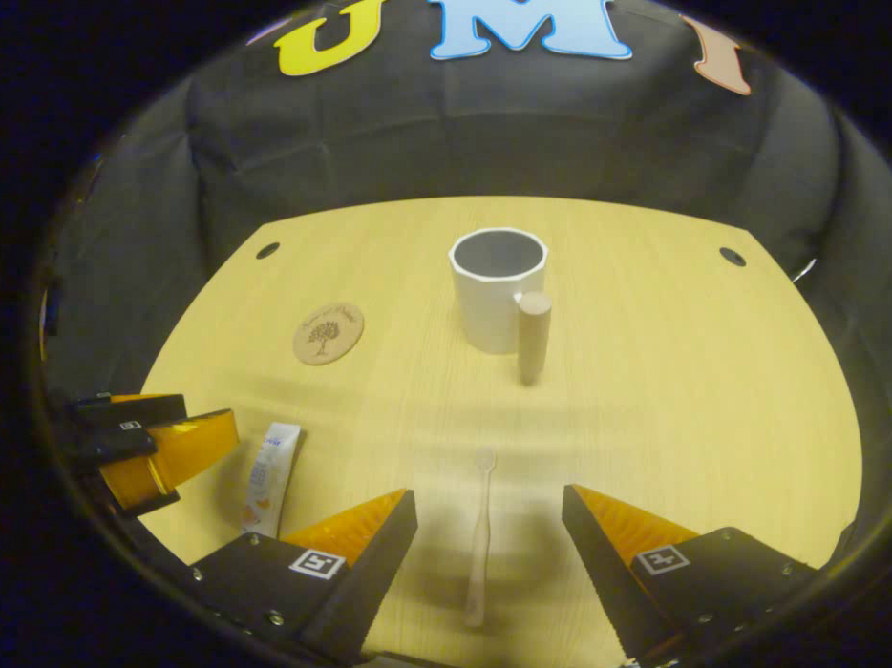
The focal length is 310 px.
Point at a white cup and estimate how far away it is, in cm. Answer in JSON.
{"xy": [499, 289], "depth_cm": 22.4}
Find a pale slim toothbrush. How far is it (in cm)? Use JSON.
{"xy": [480, 539], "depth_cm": 18.7}
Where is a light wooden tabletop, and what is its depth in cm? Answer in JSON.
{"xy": [691, 402], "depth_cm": 24.8}
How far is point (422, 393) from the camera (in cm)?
26.7
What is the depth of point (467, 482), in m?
0.217
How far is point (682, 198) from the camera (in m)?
0.454
